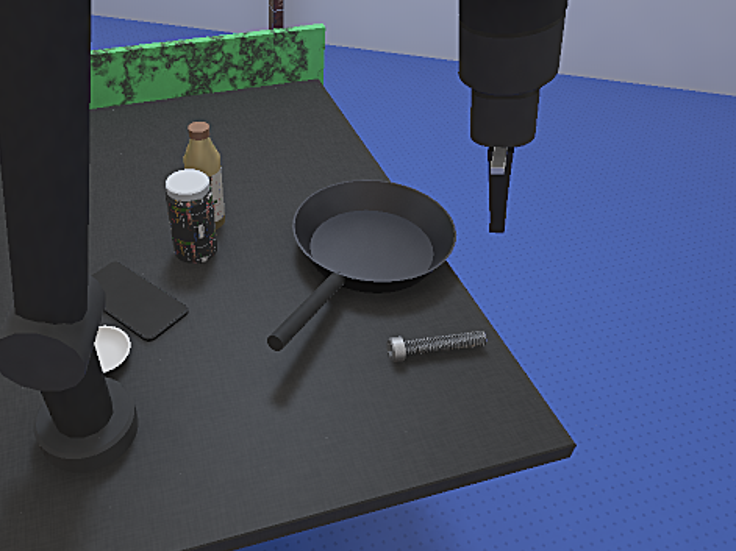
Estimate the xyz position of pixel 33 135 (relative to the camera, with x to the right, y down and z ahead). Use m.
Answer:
(-0.231, -0.097, 0.422)

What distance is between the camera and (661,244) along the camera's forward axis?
2.277m

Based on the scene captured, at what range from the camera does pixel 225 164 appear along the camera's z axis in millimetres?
1135

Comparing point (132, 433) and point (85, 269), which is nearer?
point (85, 269)

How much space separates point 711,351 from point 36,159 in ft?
6.315

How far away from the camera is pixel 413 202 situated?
3.424 ft

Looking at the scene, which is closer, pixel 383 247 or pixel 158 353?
pixel 158 353

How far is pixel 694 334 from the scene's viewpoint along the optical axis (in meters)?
1.976

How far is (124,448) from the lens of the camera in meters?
0.691

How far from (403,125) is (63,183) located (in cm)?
237.5

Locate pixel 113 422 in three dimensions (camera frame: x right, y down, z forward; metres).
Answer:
(-0.283, 0.163, 0.686)

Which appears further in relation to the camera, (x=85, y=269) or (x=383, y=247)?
(x=383, y=247)

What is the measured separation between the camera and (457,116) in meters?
2.825

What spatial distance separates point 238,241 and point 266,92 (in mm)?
485

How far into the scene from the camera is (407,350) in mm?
825

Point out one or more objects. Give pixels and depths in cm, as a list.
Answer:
- jar [191,216]: 87.2 cm
- phone [138,302]: 85.9 cm
- bolt [433,344]: 83.4 cm
- pan [366,242]: 100.0 cm

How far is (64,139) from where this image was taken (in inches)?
17.14

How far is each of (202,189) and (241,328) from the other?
0.196m
